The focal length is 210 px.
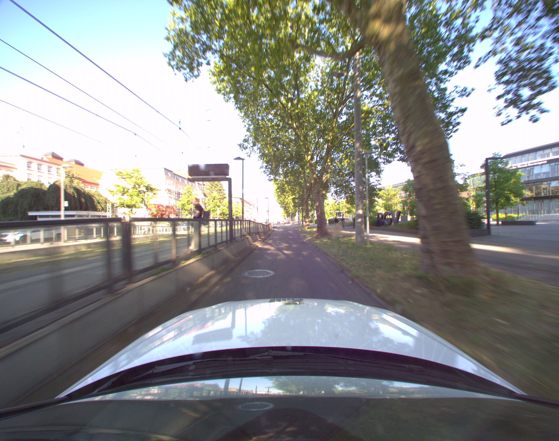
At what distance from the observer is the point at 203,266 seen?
5.34m

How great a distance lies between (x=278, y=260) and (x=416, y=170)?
567cm

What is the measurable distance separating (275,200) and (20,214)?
5039 cm

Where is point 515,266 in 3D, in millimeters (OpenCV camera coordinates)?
(5734, 1146, 5177)

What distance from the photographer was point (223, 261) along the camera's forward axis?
277 inches

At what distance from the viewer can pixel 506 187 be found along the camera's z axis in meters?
21.2

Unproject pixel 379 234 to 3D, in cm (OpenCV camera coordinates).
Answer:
(759, 115, 1648)

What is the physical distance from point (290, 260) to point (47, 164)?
99.6 meters

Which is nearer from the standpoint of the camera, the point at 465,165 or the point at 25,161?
the point at 465,165

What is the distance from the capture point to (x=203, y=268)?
5191 millimetres

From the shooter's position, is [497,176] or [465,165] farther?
[497,176]

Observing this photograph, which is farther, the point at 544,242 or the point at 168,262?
the point at 544,242

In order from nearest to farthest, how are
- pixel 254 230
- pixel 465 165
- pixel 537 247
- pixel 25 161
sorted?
pixel 537 247, pixel 254 230, pixel 465 165, pixel 25 161

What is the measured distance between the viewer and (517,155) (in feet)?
177

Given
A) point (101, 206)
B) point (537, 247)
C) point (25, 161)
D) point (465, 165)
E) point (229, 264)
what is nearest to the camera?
point (229, 264)

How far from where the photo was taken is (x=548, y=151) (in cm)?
4955

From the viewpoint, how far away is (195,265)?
15.7ft

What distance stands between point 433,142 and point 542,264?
4746mm

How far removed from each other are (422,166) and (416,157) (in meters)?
0.20

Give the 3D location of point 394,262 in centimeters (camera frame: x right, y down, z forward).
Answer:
(324, 123, 609)

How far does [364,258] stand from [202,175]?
6.97m

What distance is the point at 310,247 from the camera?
40.4 ft

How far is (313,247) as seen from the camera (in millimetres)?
12595
